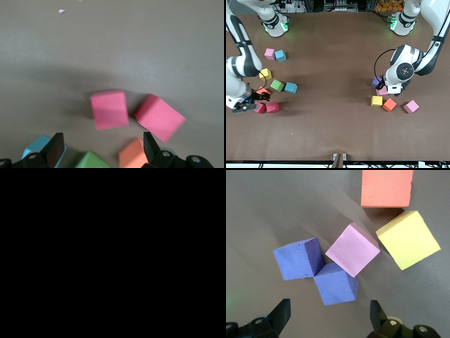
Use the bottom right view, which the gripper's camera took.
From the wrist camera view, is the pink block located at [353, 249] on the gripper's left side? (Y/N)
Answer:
N
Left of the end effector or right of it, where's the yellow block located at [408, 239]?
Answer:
Right
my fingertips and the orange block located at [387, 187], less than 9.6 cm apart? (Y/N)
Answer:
N
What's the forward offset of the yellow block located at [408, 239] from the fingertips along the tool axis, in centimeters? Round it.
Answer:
3 cm
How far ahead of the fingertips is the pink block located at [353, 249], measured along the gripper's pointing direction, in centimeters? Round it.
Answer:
4 cm
